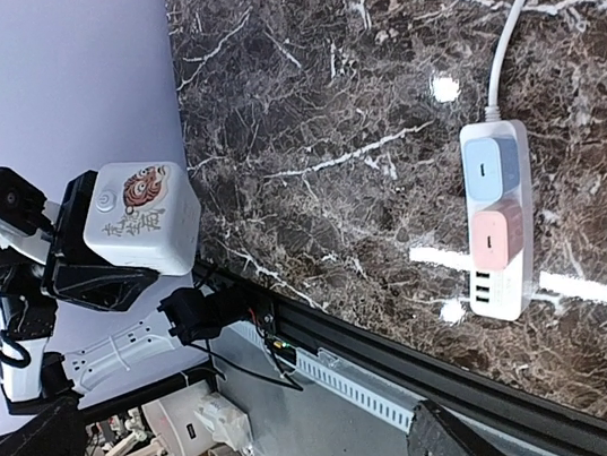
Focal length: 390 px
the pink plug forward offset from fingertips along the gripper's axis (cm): 13.7
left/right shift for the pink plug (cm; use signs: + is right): +16.5
